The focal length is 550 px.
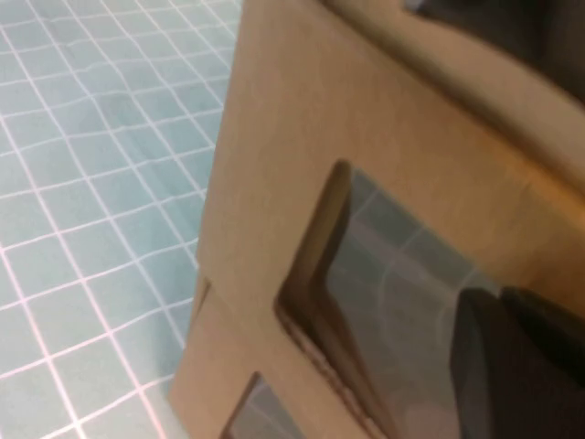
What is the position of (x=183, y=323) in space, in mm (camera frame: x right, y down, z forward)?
(-73, 70, 398)

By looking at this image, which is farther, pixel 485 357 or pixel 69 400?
pixel 69 400

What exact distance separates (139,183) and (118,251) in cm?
7.9

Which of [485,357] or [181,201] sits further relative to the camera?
[181,201]

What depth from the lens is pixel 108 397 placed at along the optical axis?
0.351 meters

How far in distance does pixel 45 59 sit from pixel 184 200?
24.2 centimetres

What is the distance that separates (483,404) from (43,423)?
34.1cm

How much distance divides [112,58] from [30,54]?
3.22 inches

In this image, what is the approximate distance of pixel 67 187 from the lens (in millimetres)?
465

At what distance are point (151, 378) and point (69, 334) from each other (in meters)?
0.065

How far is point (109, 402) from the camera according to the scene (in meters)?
0.349

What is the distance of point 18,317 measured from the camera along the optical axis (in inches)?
14.81

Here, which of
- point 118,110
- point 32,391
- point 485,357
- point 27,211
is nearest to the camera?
point 485,357

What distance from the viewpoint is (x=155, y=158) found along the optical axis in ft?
1.678

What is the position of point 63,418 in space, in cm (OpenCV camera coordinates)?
(-13.4, 11.6, 33.7)

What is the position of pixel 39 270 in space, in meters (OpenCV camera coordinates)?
(-0.179, 0.032, 0.406)

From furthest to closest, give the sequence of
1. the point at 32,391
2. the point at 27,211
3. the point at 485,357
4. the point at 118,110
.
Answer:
the point at 118,110 → the point at 27,211 → the point at 32,391 → the point at 485,357

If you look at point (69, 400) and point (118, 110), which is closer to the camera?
point (69, 400)

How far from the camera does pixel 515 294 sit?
0.108 m

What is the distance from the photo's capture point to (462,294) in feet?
0.375

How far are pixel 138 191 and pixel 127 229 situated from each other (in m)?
0.044

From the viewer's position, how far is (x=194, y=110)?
573mm

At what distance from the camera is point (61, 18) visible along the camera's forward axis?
0.641 metres
